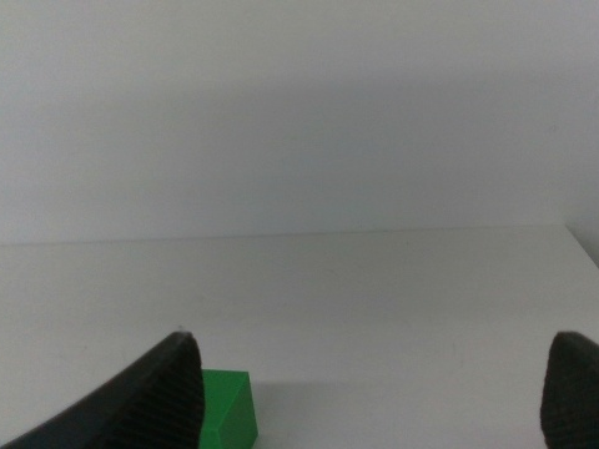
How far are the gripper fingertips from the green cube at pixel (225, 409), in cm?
23.1
